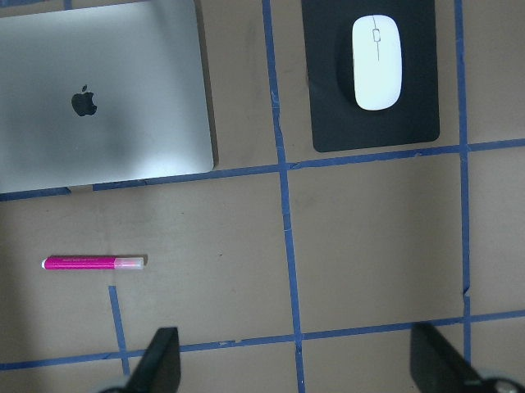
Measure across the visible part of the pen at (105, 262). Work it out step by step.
Physical size ≈ 13.4 cm
Edge pixels: (42, 262), (143, 263)
Size in pixels = √((143 - 42)² + (263 - 262)²) = 101 px
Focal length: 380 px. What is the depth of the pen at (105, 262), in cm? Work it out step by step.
Depth = focal length × physical size / size in pixels = 380 × 13.4 / 101 = 50.4 cm
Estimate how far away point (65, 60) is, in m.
0.466
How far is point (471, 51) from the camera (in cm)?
47.8
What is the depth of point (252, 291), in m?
0.522
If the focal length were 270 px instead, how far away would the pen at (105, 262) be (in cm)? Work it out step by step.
Depth = focal length × physical size / size in pixels = 270 × 13.4 / 101 = 35.8 cm
